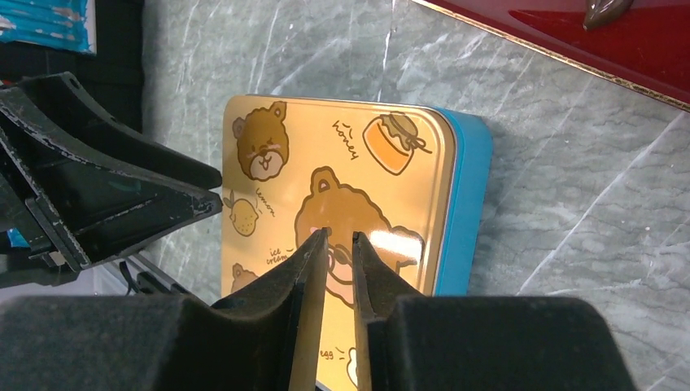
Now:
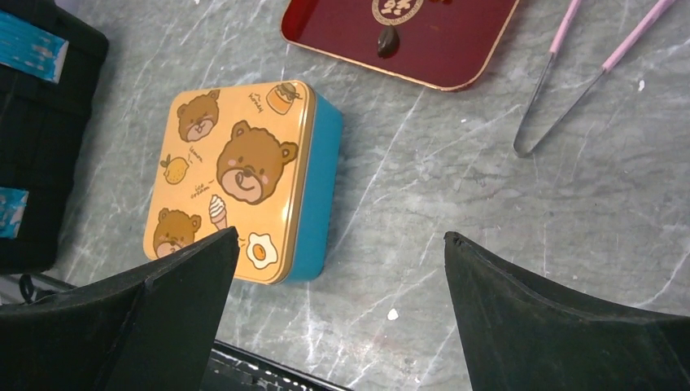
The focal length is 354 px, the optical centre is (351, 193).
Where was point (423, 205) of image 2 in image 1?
[648, 327]
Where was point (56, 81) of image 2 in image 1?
[94, 51]
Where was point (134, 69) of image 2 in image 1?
[179, 19]
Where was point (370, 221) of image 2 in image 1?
hidden
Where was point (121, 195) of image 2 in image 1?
hidden
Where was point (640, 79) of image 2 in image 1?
out of view
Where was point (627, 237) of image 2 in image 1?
out of view
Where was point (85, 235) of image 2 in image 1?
hidden
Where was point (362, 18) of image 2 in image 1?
out of view
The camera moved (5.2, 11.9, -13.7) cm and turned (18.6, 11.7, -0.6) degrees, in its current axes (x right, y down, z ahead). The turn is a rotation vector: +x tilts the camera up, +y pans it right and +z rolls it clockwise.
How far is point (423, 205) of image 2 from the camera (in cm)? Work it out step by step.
Same point in image 1: (648, 327)
Lens distortion: small
Without the rotation = (648, 327) rotated by (-18.6, -11.7, 0.6) degrees = (580, 452)
Shift in y = 452 - 205 = 247 px
Pixels from centre = 452 - 193 = 259 px
Depth = (focal length × move down - pixels from centre × move ahead) / shift = (354 × 11.9 - 259 × (-13.7)) / 247 = (4212.6 - (-3548.3)) / 247 = 7760.9 / 247 = 31.4 cm
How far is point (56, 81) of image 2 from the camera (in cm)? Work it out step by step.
Same point in image 1: (94, 51)
Lens distortion: small
Without the rotation = (94, 51) rotated by (-18.6, -11.7, 0.6) degrees = (-7, 156)
Shift in y = 156 - 81 = 75 px
Pixels from centre = 156 - 193 = -37 px
Depth = (focal length × move down - pixels from centre × move ahead) / shift = (354 × 11.9 - (-37) × (-13.7)) / 75 = (4212.6 - 506.9) / 75 = 3705.7 / 75 = 49.4 cm
